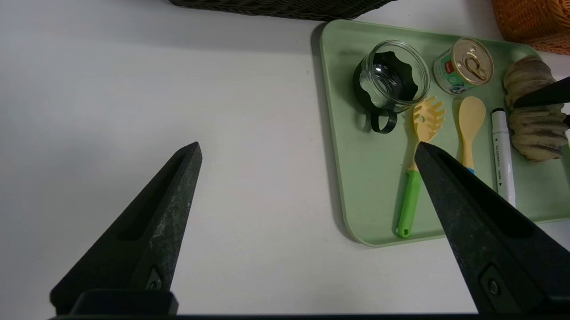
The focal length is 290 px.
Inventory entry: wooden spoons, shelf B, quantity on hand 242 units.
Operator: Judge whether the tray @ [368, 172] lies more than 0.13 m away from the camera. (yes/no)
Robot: yes
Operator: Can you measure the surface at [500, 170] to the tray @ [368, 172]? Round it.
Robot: Looks like 0.19 m.
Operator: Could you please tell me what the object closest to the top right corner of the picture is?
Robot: It is a brown woven basket, only partly in view.
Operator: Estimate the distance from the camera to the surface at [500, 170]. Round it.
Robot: I'd estimate 0.37 m.
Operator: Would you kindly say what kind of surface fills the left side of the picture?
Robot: A plain white tabletop
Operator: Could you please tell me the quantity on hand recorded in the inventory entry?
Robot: The recorded quantity on hand is 242 units.
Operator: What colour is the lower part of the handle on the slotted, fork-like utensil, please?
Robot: The lower part of its handle is bright green.
